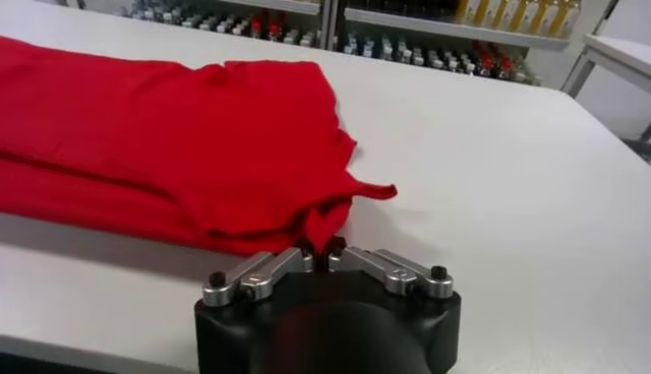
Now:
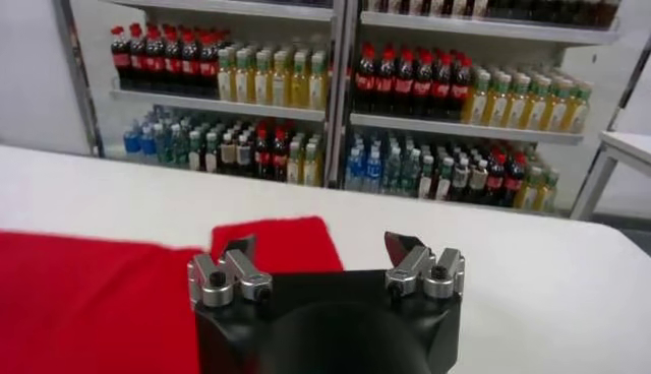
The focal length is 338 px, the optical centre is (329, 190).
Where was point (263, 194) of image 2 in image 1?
[265, 49]
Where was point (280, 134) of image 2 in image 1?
[274, 28]
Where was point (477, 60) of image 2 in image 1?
out of view
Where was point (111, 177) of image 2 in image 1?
[124, 28]
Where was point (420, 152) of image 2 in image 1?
[411, 54]
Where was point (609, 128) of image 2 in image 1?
[594, 32]
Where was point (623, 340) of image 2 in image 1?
[540, 146]
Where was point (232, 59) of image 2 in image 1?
out of view
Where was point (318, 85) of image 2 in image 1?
out of view
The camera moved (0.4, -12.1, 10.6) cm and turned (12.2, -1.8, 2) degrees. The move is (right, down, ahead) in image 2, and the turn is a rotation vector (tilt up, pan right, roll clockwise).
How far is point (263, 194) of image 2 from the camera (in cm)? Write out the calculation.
Same point in image 1: (265, 49)
Lens distortion: small
With the camera's turn undone = (265, 49) rotated by (-12.2, 1.8, -2) degrees = (276, 130)
Shift in y = 130 - 194 = -64 px
Pixels from centre = 130 - 190 = -60 px
Depth = (focal length * move down - pixels from centre * move ahead) / shift = (338 * (-12.1) - (-60) * 10.6) / (-64) = (-4089.8 - (-636)) / (-64) = -3453.8 / (-64) = 54.0 cm
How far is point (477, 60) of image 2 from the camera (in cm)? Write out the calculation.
Same point in image 1: out of view, so can't triangulate
Estimated depth: about 148.4 cm
